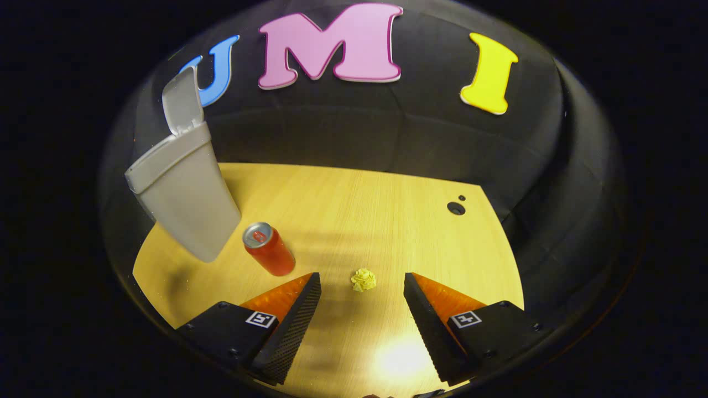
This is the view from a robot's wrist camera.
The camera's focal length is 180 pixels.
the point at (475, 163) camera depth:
450 mm
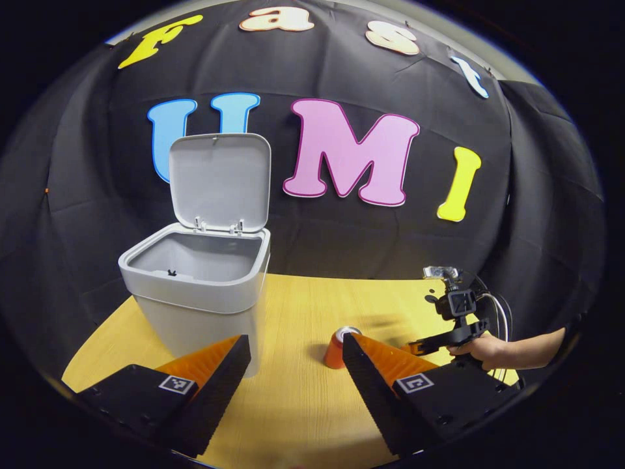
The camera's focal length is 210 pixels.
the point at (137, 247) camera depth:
233 mm
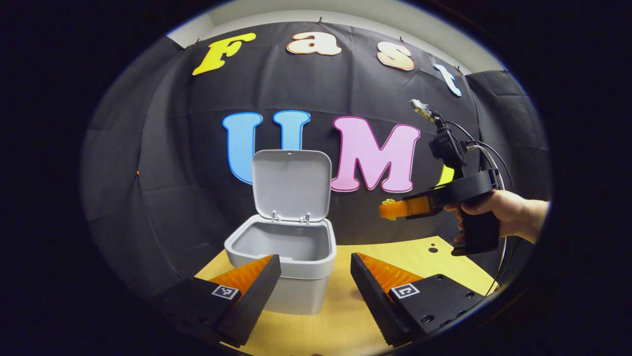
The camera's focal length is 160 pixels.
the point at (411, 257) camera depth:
568 mm
